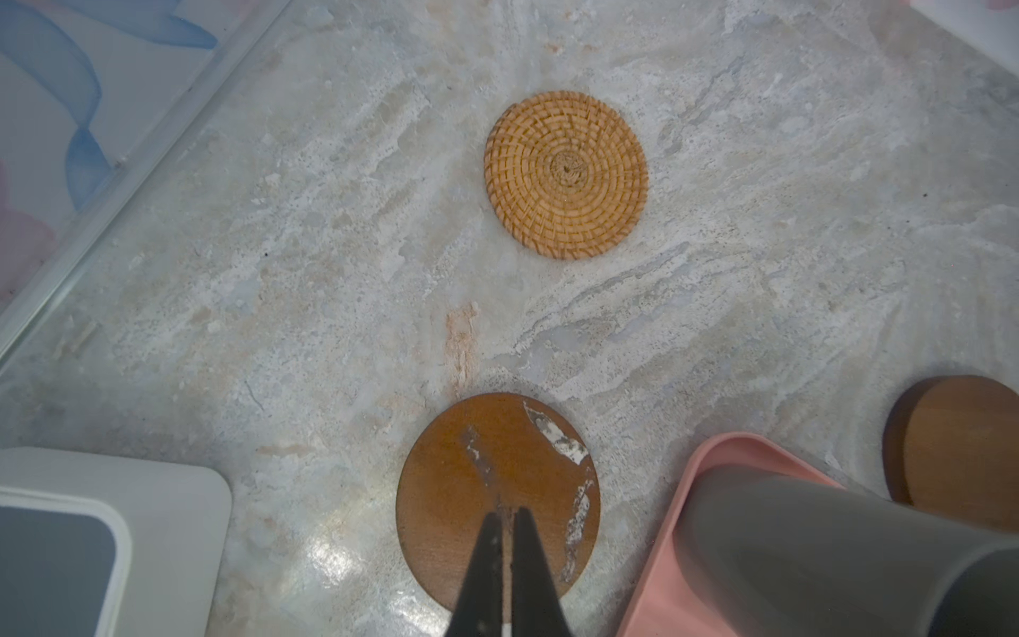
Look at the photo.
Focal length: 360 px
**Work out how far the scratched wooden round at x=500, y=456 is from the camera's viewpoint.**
194 mm.

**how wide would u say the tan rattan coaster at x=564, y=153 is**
106 mm.

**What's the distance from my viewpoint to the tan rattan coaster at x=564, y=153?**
230 mm.

